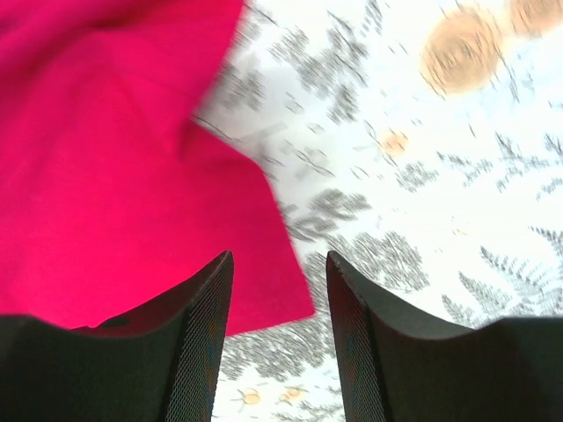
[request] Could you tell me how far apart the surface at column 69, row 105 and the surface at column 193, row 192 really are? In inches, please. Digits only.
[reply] 2.9
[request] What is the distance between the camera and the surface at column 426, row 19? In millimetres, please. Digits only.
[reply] 161
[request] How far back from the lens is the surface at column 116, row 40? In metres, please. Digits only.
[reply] 0.156
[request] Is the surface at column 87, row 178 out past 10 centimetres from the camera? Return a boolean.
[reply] True
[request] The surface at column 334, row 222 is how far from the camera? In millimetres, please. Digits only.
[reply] 196
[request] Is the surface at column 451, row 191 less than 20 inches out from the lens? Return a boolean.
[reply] True
